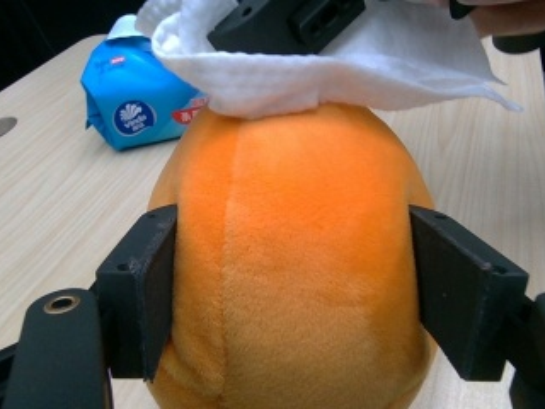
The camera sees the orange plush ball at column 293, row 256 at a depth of 7.7 cm.
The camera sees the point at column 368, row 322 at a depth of 7.7 cm.
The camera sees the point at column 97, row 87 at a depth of 28.6 cm.
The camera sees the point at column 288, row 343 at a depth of 7.3 cm.
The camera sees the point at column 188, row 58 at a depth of 8.7 cm.
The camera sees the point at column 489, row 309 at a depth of 6.8 cm.
